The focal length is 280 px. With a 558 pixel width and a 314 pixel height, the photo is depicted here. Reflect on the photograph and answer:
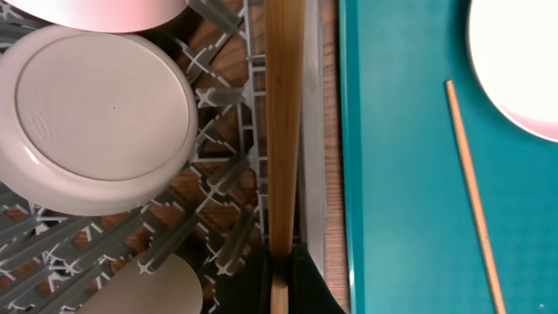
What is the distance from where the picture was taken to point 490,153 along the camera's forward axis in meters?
0.231

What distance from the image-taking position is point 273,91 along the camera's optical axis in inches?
2.38

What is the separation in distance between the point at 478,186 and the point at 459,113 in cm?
6.5

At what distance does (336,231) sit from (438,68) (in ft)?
0.521

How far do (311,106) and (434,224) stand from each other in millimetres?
183

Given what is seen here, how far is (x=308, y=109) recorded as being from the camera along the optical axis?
5.56 inches

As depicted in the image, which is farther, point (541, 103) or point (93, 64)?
point (541, 103)

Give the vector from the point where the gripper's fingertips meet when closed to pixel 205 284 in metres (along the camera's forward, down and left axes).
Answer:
(0.160, 0.081, 0.067)

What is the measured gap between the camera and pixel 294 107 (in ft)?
0.203

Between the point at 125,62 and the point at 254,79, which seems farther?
the point at 254,79

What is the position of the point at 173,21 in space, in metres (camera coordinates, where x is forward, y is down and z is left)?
(0.224, -0.108, 0.085)

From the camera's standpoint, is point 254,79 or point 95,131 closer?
point 95,131

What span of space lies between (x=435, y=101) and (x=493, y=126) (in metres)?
0.051

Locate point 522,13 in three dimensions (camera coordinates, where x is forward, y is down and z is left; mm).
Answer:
(202, -104, -174)

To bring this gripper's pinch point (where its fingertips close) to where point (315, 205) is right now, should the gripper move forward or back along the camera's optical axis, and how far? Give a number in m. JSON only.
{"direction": "forward", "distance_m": 0.058}

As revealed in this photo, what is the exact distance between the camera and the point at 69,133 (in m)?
0.139

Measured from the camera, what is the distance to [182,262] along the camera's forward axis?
236mm

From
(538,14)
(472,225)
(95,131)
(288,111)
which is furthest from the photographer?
(472,225)

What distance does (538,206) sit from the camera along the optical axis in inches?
9.36

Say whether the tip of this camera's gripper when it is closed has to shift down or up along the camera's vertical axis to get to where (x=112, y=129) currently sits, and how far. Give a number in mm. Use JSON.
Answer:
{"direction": "up", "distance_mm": 49}

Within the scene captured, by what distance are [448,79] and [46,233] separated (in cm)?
37.6

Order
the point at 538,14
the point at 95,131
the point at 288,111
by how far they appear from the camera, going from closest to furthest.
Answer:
the point at 288,111, the point at 95,131, the point at 538,14

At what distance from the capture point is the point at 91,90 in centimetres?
14.6

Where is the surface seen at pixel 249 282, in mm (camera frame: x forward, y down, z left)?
(67, 30, 7)

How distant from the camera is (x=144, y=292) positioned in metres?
0.195

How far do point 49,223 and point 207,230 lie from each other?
0.517 feet

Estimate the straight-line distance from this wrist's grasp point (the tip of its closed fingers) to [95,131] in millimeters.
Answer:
117
